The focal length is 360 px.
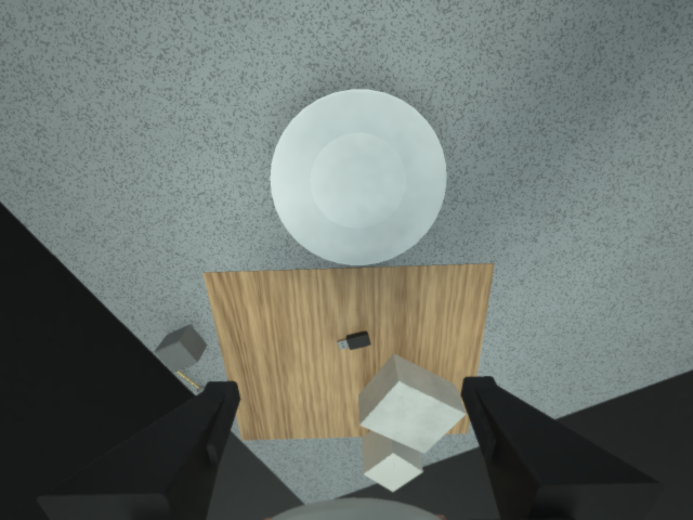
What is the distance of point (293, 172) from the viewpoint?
34.0cm

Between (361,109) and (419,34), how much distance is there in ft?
0.256

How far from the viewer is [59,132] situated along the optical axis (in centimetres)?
33.6

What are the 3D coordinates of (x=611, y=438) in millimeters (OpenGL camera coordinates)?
(1340, -901, -1789)

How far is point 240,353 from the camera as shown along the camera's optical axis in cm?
44.5

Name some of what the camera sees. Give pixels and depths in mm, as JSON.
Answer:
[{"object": "plate", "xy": [358, 177], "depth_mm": 349}, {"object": "box", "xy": [409, 404], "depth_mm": 416}, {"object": "block", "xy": [181, 348], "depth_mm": 400}, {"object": "plug", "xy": [354, 340], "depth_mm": 425}]

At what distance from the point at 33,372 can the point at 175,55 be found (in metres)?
0.568

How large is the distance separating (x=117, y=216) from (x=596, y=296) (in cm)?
53.7

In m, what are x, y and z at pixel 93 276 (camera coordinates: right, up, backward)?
(-0.283, -0.018, -0.400)

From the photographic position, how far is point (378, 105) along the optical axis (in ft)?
1.023

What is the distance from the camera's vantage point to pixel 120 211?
0.368 metres

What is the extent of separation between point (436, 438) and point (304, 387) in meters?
0.178

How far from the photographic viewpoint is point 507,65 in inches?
12.26

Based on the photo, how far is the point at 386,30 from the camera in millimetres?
301

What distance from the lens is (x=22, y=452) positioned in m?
0.517
